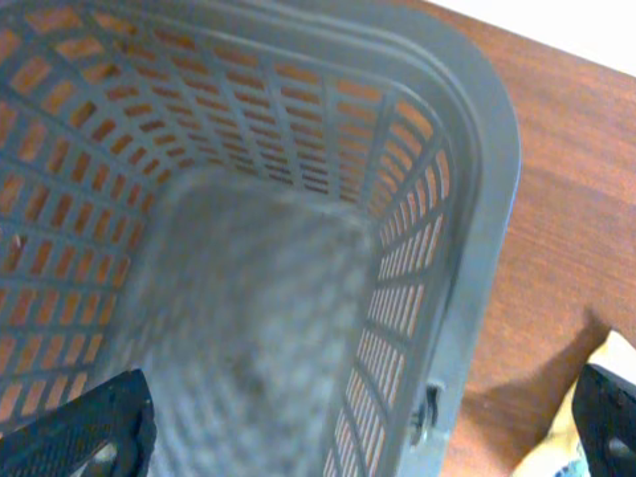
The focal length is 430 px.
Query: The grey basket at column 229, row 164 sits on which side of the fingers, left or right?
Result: left
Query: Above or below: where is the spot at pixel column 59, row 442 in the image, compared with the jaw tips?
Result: below
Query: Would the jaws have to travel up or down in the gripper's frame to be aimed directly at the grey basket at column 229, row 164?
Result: down
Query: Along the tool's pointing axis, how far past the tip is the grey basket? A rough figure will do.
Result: 340 mm
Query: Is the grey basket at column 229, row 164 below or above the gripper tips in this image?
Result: above
